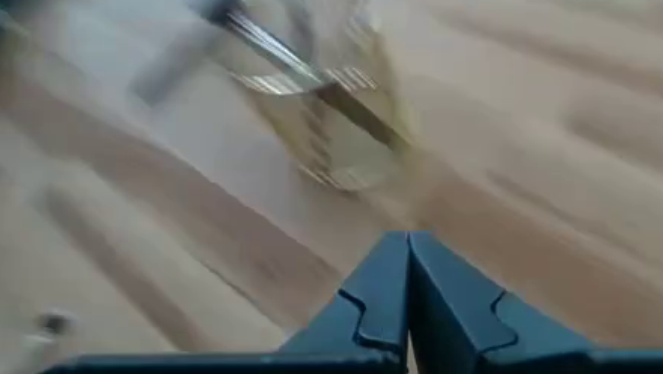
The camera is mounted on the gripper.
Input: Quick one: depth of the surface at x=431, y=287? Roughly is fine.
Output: About 8 centimeters.
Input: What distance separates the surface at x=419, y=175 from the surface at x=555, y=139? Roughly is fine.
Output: About 8 centimeters.
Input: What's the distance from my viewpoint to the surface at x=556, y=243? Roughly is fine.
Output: About 24 centimeters.
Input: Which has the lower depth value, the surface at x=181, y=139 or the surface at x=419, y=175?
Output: The surface at x=419, y=175.
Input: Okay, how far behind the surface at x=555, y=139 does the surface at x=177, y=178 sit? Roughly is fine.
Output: About 8 centimeters.
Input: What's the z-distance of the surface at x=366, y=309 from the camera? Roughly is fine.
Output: About 7 centimeters.
